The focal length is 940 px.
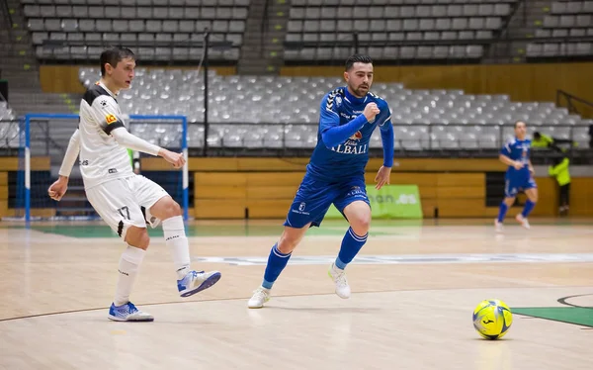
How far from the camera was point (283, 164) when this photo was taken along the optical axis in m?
22.7

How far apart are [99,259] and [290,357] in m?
7.00

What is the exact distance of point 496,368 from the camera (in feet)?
15.8

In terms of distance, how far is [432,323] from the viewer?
6.48m

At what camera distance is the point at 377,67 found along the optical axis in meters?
27.7

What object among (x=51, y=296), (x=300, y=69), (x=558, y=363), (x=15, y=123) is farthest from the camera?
(x=300, y=69)

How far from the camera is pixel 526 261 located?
11.7 metres

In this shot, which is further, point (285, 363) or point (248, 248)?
point (248, 248)

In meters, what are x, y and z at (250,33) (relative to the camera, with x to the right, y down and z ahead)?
(-1.39, -4.58, 28.27)

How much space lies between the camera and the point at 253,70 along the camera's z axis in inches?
1085

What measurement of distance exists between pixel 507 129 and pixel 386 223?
209 inches

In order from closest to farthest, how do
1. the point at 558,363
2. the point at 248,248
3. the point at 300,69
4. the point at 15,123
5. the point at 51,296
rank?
the point at 558,363
the point at 51,296
the point at 248,248
the point at 15,123
the point at 300,69

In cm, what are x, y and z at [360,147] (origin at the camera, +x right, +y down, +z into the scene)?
(52, -30, 762)

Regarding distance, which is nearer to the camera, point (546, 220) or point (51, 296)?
point (51, 296)

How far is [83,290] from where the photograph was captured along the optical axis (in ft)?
27.8

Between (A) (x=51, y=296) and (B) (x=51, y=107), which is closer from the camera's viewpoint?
(A) (x=51, y=296)

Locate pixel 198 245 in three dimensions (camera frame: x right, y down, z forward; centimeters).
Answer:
(-148, 91, 1408)

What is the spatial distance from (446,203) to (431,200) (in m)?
0.40

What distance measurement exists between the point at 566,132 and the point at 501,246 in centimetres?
1194

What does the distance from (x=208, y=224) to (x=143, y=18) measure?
30.6ft

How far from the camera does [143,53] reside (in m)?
26.1

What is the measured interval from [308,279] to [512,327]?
3.55 meters

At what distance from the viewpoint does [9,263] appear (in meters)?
11.0
